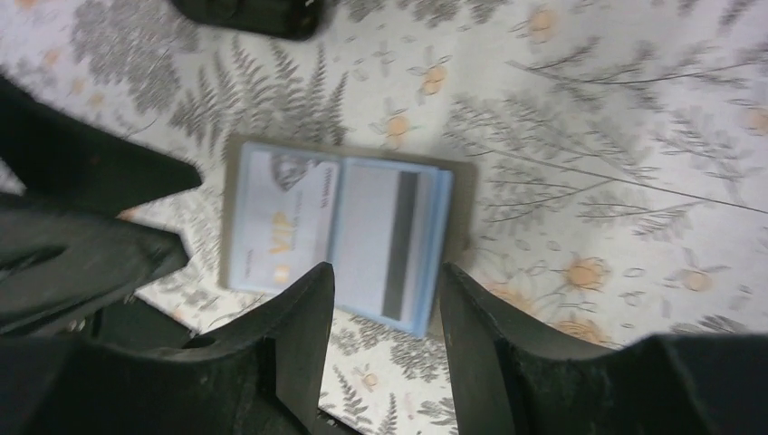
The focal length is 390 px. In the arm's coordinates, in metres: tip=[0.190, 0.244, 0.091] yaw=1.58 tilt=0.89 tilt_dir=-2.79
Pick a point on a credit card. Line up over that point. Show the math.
Credit card: at (289, 198)
Spot straight below the gripper: (437, 248)
Offset right in the picture ≈ -0.093 m
Offset up in the picture ≈ 0.028 m
Picture right, in the arm's axes = (cos(yaw), sin(yaw)) = (cos(1.58), sin(1.58)) = (-0.009, 1.000)
Picture up, in the arm's axes = (-sin(yaw), cos(yaw)) = (-1.000, -0.009)
Move = offset right × picture right + offset up × picture up = -0.093 × (-0.009, 1.000) + 0.028 × (-1.000, -0.009) = (-0.027, -0.093) m
New position = tip + move = (0.190, 0.244) + (-0.027, -0.093) = (0.163, 0.151) m
Distance to move = √((-0.027)² + (-0.093)²) = 0.097 m
Lined up already (within 0.02 m)? 0.097 ≥ 0.02, so no
